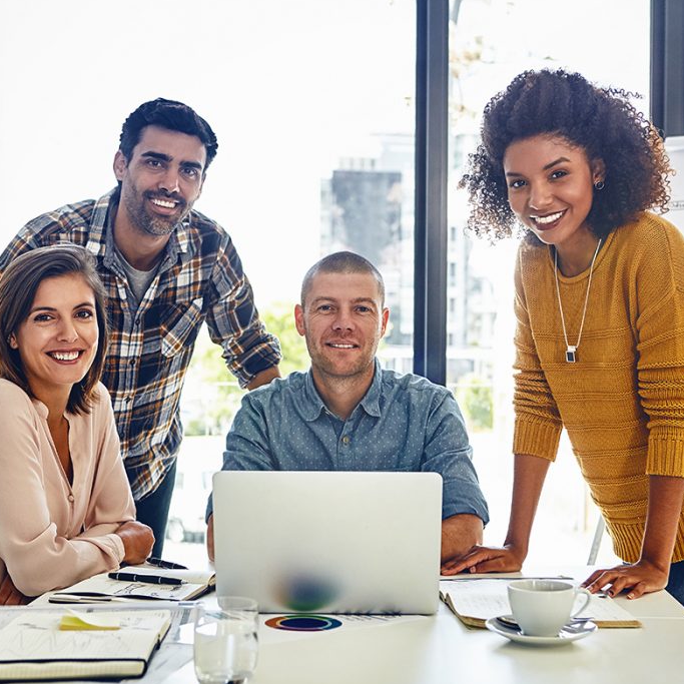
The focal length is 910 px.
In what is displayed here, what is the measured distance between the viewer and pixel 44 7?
317 cm

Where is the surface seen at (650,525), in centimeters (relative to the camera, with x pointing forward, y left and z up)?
(164, -55, -33)

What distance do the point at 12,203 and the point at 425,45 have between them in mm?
1485

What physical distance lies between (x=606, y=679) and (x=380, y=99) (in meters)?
2.27

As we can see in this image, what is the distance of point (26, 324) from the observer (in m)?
1.92

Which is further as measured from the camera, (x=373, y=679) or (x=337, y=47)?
(x=337, y=47)

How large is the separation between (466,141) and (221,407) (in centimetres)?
129

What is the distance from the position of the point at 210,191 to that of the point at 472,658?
7.06ft

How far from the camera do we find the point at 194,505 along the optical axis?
3486 mm

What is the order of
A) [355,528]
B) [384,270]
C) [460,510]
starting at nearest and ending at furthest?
[355,528] < [460,510] < [384,270]

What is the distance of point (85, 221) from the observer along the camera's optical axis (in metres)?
2.41

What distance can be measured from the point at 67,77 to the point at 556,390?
7.00 ft

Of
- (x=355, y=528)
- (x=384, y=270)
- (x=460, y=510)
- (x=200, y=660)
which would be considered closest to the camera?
(x=200, y=660)

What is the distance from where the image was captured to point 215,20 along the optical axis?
310 centimetres

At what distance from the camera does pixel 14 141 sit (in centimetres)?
317

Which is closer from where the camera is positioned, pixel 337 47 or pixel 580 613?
pixel 580 613

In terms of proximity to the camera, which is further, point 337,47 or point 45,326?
point 337,47

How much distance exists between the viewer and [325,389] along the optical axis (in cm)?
209

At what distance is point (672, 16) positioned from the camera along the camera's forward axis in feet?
9.35

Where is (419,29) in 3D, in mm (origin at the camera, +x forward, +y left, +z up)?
(2872, -242, 981)

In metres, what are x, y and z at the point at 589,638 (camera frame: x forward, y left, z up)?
(1.23, -0.33, -0.40)

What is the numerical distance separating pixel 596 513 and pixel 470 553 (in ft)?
5.56

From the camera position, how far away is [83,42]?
3.15 meters
